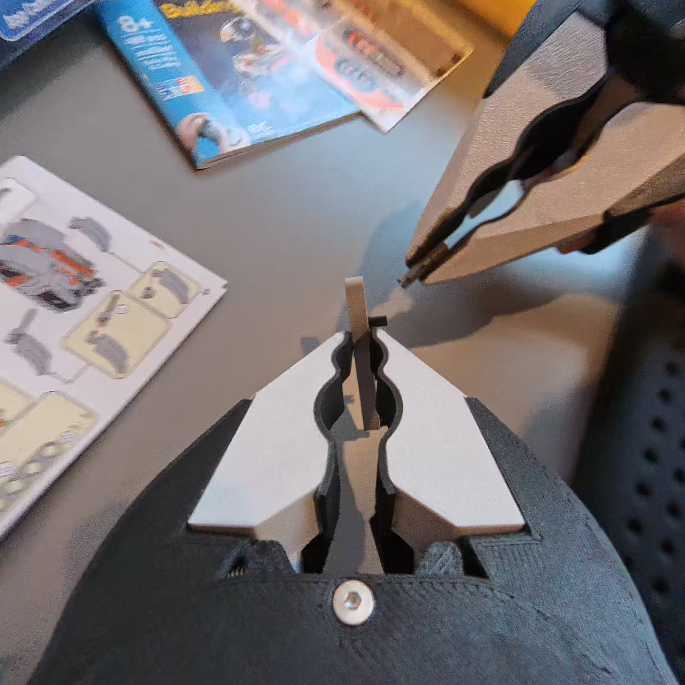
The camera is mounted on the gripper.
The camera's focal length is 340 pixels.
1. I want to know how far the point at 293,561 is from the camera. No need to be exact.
roughly 7 centimetres
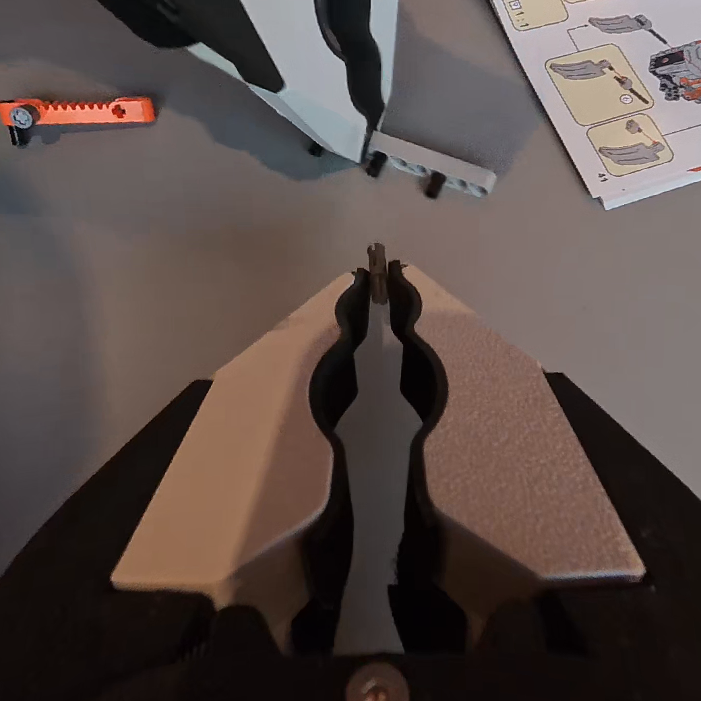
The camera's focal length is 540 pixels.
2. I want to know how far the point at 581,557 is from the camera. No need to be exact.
roughly 7 centimetres
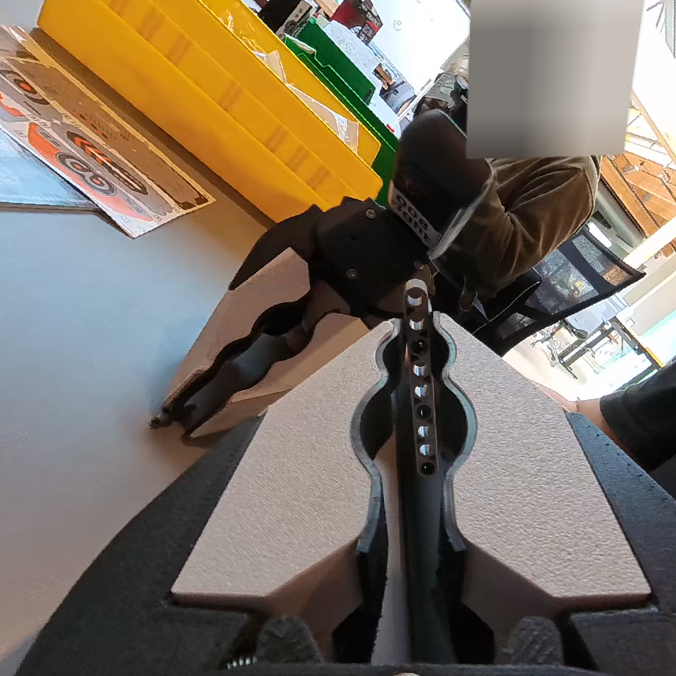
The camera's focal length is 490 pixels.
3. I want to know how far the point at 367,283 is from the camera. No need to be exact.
roughly 27 centimetres
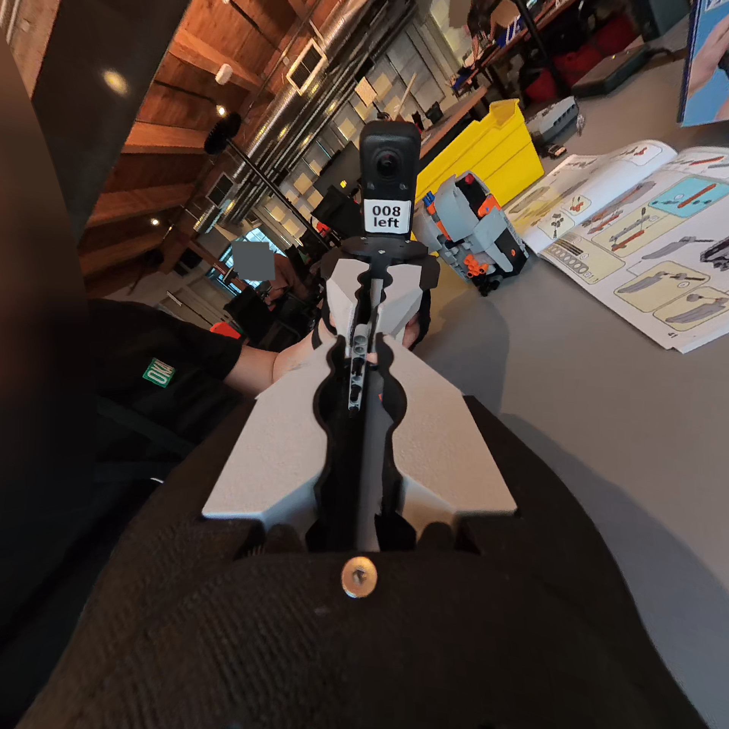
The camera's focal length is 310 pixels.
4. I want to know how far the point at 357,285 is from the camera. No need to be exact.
roughly 19 centimetres
